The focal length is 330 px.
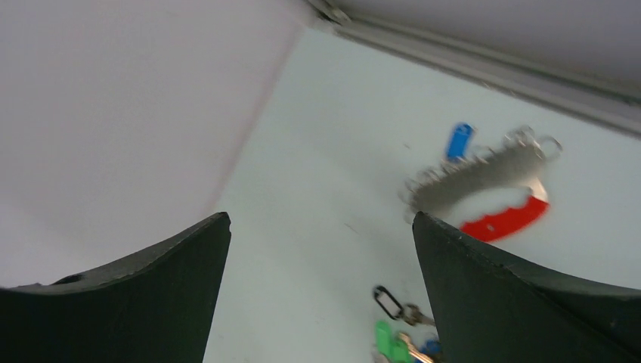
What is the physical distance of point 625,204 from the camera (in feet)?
0.944

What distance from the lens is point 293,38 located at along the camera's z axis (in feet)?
2.009

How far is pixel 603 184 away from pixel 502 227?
95 millimetres

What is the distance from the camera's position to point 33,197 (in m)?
0.482

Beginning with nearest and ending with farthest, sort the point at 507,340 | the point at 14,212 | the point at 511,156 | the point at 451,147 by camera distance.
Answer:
the point at 507,340, the point at 511,156, the point at 451,147, the point at 14,212

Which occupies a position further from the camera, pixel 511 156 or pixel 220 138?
pixel 220 138

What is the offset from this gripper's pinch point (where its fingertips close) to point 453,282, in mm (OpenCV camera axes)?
(42, 15, -45)

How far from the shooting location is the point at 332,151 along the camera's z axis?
512 mm

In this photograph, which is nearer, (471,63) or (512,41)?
(512,41)

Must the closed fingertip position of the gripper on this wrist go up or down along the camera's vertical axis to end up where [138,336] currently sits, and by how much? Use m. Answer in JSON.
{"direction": "down", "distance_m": 0.018}

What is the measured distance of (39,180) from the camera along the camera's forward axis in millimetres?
476

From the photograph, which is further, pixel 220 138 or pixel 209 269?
pixel 220 138

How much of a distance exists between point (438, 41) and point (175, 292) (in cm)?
46.5

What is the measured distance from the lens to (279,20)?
1.907 feet

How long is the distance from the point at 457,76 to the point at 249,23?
0.355 metres

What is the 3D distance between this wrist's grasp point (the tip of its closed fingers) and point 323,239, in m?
0.351

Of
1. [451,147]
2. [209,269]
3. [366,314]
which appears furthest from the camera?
[366,314]

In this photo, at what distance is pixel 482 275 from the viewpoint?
8.6cm

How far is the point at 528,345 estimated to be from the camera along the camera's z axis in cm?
6.7

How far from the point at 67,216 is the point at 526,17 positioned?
68.5 centimetres

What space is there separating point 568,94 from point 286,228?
418 millimetres

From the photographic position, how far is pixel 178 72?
520 millimetres

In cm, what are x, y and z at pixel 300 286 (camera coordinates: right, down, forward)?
(-3.6, 16.1, 50.8)

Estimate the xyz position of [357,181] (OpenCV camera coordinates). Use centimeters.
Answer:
(4.9, -0.2, 47.2)

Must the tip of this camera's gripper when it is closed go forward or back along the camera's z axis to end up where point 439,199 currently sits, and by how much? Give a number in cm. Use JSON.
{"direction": "forward", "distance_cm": 24.1}

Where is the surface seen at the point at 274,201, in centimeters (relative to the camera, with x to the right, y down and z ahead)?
(-8.6, 3.3, 57.6)

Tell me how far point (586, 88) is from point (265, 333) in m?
0.545
